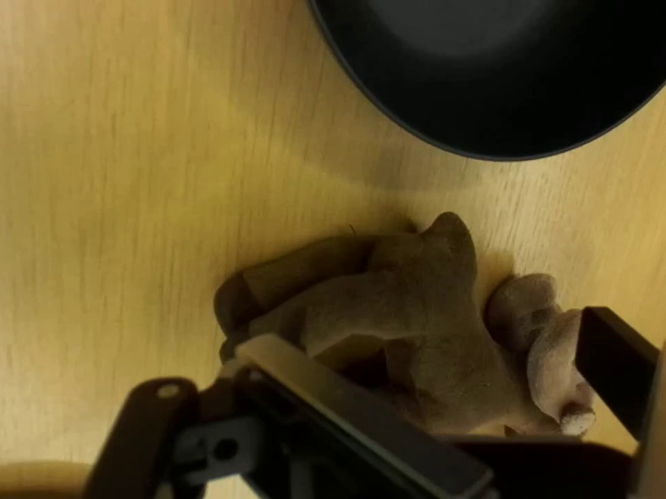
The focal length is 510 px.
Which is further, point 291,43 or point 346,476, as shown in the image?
point 291,43

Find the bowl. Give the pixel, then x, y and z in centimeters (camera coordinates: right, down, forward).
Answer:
[512,118], at (7.5, -5.5, 21.0)

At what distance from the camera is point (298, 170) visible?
237 millimetres

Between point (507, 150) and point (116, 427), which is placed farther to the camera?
point (507, 150)

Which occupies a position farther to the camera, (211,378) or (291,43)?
(211,378)

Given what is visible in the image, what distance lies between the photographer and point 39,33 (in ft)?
0.644

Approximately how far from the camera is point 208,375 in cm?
26.3

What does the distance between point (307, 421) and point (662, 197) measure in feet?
0.952

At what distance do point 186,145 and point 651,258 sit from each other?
10.94 inches

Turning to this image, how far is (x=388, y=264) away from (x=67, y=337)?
15.2 centimetres

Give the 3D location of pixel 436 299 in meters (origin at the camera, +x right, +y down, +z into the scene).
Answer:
(0.045, 0.022, 0.221)

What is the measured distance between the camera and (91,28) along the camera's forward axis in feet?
0.654

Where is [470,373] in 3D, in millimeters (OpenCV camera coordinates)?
(64, 58, 237)

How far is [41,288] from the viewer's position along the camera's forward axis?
229 mm

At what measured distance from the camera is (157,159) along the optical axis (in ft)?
0.726

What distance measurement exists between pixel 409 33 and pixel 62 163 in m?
0.156

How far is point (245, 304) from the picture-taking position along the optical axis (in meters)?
0.231

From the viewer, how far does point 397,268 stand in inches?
8.89

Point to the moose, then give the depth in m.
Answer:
(420, 312), 0.217 m
